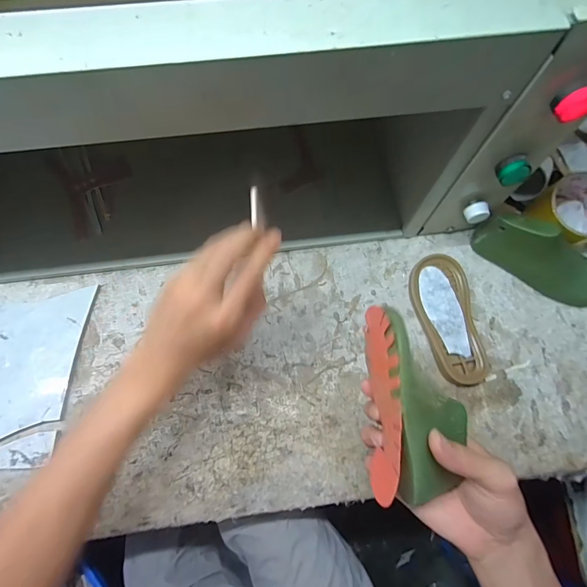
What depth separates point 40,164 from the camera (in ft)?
1.52

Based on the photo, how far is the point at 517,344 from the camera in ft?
1.40

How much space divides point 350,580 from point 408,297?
13.85 inches

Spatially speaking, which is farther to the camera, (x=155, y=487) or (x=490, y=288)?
(x=490, y=288)

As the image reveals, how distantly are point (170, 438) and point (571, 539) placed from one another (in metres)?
0.75

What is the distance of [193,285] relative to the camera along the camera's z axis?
0.880 feet

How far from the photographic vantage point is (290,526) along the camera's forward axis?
1.370ft

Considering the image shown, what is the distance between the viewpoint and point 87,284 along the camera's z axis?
17.30 inches

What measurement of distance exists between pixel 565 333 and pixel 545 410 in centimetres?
9.9

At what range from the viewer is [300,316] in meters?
0.44

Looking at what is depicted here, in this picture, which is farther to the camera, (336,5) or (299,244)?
(299,244)

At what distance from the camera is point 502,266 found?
0.47 m

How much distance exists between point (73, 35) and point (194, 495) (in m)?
0.40

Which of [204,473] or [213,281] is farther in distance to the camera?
[204,473]

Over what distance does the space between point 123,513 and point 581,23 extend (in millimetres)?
544

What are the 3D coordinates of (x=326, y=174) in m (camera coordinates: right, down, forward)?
(0.045, -0.164, 0.488)

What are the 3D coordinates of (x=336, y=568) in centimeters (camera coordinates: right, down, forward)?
(5.1, 32.7, 42.0)

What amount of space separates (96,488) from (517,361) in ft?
1.47

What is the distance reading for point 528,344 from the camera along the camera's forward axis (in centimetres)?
42.7

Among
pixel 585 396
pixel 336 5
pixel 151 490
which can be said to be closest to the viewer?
pixel 336 5

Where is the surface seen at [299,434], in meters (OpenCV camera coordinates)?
(0.007, 0.155, 0.387)

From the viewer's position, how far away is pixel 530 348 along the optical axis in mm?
424

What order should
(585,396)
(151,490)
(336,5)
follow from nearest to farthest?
(336,5)
(151,490)
(585,396)
